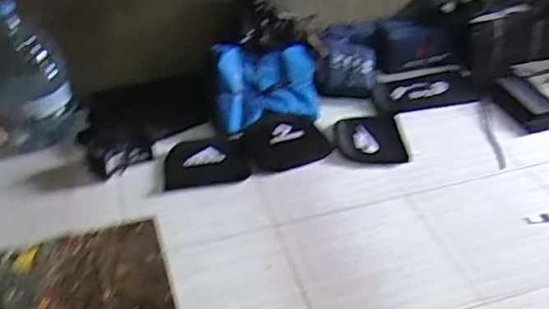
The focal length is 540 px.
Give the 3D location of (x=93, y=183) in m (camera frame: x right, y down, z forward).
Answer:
(-0.564, 0.091, 1.680)

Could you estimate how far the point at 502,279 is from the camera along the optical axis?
4.255ft

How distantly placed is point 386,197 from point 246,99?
0.552 m

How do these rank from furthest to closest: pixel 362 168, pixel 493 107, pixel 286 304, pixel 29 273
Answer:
pixel 493 107 > pixel 362 168 > pixel 286 304 > pixel 29 273

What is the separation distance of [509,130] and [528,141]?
0.068 meters

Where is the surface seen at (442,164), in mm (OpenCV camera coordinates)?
(503, 31, 1618)

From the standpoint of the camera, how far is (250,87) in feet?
5.716

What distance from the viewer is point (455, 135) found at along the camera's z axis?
1.723m

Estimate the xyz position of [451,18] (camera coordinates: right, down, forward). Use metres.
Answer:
(0.642, -0.493, 1.960)

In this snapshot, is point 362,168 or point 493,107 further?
point 493,107

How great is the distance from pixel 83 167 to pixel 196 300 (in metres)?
0.706

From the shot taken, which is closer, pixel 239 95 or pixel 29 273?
pixel 29 273

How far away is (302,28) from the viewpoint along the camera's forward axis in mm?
1842

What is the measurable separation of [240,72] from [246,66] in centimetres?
3.4

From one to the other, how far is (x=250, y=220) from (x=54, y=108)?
74.2 cm

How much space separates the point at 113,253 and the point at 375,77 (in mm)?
1444

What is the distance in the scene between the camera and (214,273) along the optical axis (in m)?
1.321

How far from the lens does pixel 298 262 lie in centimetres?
135.4

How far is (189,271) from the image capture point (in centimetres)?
132.4

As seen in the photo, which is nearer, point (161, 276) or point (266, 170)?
point (161, 276)

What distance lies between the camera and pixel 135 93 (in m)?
1.897

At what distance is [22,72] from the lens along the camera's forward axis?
5.374 feet

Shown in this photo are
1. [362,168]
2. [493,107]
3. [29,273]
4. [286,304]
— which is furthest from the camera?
[493,107]
